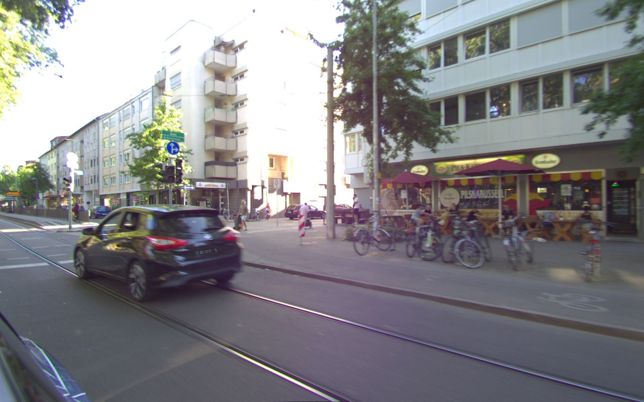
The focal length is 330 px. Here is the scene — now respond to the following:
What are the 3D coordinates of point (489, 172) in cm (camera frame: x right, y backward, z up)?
(742, -1441, 117)

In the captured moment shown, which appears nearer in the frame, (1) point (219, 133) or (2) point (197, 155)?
(2) point (197, 155)

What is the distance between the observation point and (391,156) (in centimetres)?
1472

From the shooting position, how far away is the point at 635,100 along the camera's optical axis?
6.99m

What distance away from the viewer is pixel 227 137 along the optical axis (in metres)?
34.2

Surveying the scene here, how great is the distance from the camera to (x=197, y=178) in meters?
32.5

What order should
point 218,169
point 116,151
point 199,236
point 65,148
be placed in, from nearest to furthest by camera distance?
point 199,236
point 218,169
point 116,151
point 65,148

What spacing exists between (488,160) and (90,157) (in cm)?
6381

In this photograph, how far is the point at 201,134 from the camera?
32873 mm

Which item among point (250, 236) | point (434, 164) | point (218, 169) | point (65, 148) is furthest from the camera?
point (65, 148)

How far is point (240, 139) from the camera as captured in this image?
1286 inches

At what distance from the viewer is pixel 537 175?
45.4 feet

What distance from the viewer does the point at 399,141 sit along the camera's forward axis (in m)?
17.0

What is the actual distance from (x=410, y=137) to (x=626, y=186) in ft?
28.3

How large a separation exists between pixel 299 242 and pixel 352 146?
1240 centimetres

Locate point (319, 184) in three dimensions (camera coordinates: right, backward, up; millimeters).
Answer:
(315, -39755, 1821)

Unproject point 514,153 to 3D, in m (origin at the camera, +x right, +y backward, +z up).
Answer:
(8.45, -14.30, 1.91)

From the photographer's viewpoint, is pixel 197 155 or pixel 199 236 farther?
pixel 197 155

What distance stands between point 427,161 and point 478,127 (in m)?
3.19

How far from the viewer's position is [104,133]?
51.9 meters

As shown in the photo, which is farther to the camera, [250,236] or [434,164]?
[434,164]

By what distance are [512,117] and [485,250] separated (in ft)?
27.1

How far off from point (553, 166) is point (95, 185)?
204 ft
